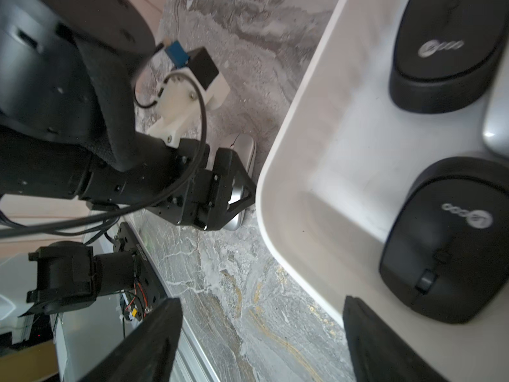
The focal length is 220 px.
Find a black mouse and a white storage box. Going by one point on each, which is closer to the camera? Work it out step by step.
Black mouse: pixel (458, 237), depth ≈ 12.6 cm
White storage box: pixel (352, 150), depth ≈ 18.9 cm
Depths: 12.6 < 18.9
Closer: black mouse
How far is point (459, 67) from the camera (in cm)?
13.0
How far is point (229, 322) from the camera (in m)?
0.26
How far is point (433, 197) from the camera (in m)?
0.14
